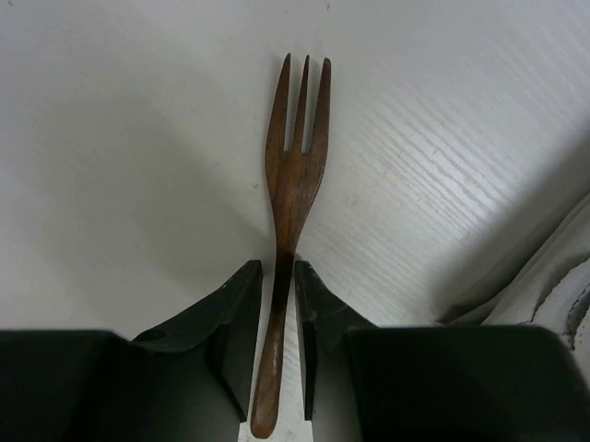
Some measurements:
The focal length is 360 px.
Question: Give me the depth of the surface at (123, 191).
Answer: 14.6 cm

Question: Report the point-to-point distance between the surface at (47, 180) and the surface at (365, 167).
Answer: 12.8 cm

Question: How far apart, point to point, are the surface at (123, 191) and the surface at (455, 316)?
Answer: 15.1 cm

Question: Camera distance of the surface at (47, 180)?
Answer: 14.4 cm

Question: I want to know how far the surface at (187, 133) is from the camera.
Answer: 14.1 cm

